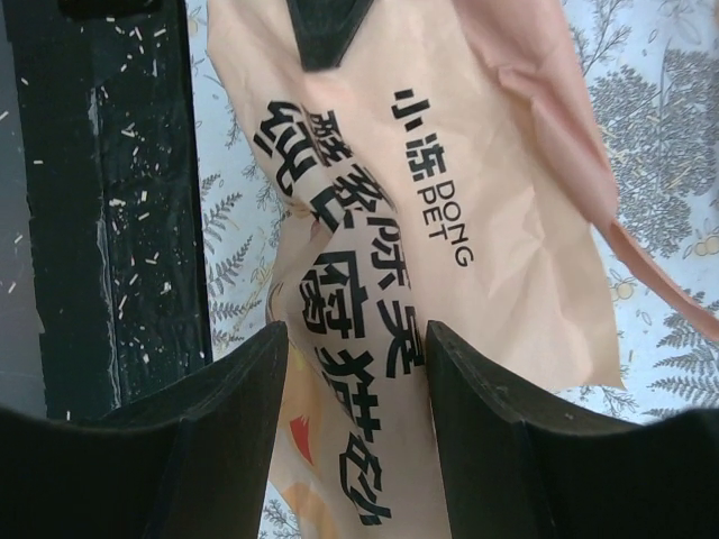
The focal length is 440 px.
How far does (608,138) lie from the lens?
274 millimetres

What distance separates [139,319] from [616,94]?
345 millimetres

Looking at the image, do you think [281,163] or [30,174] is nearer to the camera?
[281,163]

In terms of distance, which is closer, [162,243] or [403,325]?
[403,325]

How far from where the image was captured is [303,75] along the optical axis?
146 mm

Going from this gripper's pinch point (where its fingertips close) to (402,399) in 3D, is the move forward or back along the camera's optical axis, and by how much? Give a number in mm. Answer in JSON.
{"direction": "back", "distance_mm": 22}

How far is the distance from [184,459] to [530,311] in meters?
0.13

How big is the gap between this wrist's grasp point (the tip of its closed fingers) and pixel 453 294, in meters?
0.04

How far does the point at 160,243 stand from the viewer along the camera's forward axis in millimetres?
302

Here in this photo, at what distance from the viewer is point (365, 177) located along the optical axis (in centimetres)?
14.1

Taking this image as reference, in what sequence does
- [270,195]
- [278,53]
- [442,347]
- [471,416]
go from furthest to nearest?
[270,195] → [278,53] → [442,347] → [471,416]

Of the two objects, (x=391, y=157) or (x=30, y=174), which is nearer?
(x=391, y=157)

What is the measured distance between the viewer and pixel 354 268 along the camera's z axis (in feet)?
0.41

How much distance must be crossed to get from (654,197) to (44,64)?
1.365 feet

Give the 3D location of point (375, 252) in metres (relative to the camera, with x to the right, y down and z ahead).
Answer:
(0.005, -0.006, 0.128)

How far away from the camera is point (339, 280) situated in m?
0.13

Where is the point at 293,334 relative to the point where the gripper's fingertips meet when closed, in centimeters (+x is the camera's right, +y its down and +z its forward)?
(-2.0, 0.0, -0.8)

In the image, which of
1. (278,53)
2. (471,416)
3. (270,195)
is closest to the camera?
(471,416)

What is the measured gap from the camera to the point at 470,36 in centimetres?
13.4

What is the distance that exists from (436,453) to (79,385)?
0.927 feet

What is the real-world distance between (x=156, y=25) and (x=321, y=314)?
28.0 cm

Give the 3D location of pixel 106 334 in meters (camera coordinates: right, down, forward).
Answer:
(-0.176, 0.041, 0.303)

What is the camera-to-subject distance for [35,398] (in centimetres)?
30.9

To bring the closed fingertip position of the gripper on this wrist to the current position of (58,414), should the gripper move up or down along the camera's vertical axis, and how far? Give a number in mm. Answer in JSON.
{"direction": "down", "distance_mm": 80}

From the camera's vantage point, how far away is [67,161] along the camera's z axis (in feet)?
0.99

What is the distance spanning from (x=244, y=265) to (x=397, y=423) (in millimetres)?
195

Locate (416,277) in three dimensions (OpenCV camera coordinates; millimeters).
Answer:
(19, 1, 150)
